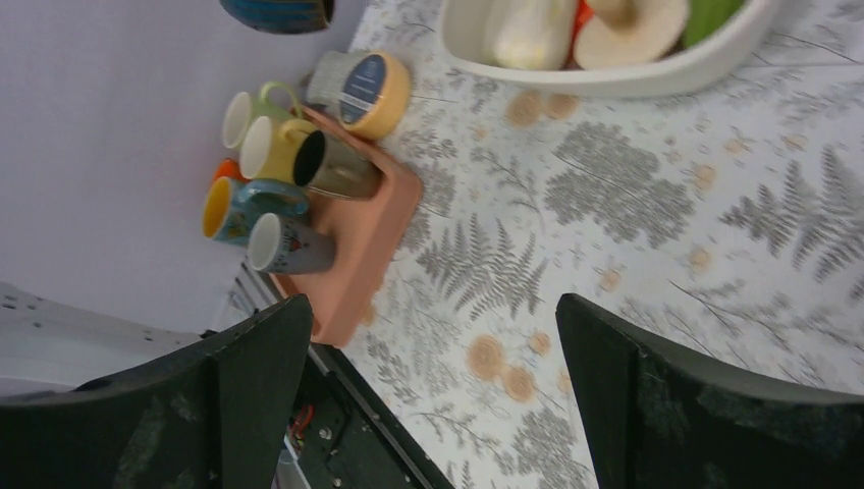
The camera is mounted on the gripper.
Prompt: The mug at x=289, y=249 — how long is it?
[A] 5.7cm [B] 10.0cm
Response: [B] 10.0cm

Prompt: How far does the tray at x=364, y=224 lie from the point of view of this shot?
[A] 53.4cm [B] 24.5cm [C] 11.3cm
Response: [A] 53.4cm

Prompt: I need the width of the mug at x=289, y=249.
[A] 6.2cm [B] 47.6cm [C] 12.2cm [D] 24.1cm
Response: [A] 6.2cm

